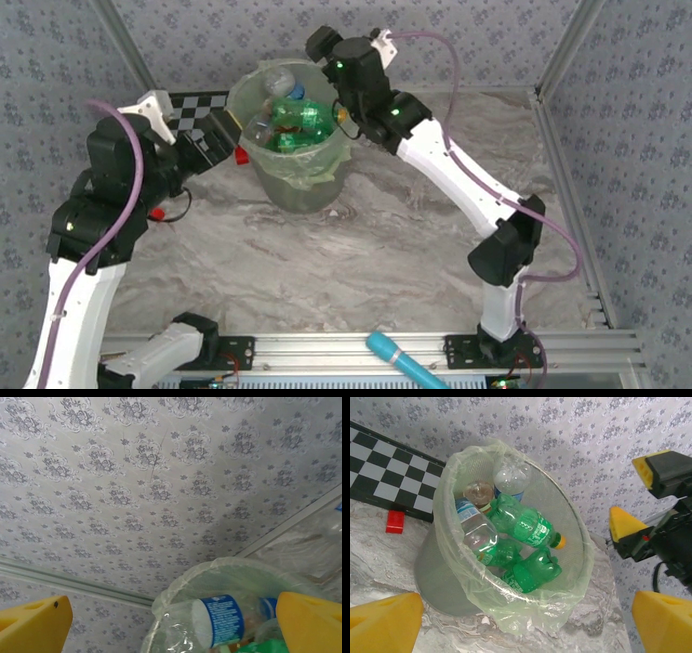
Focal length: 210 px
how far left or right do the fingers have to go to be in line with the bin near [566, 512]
About 3.2 in to the right.
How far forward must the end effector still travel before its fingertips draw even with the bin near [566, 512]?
12.7 in along the approach axis.
